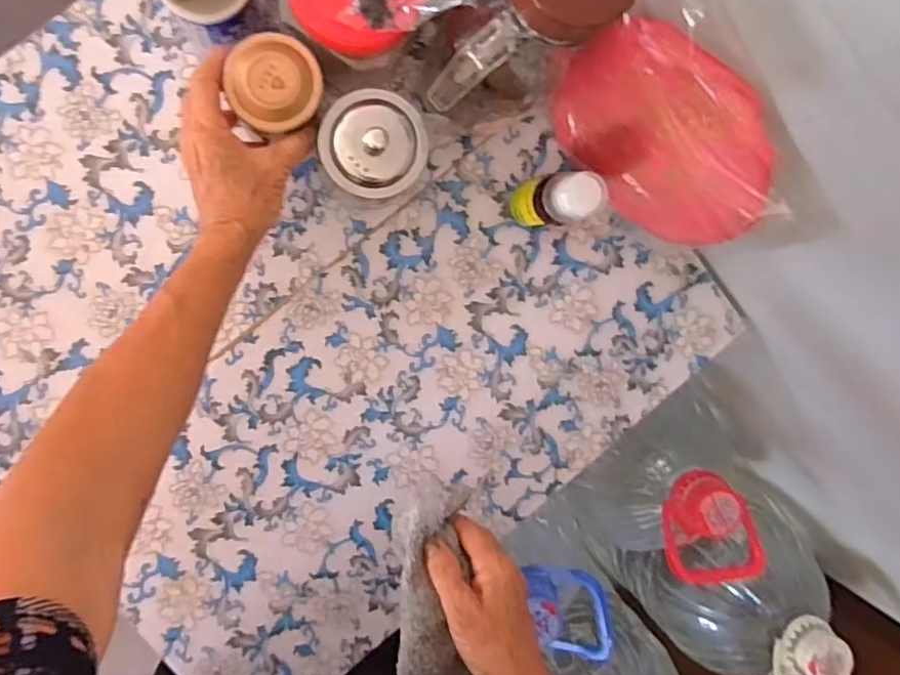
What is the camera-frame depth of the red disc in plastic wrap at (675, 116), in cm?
48.2
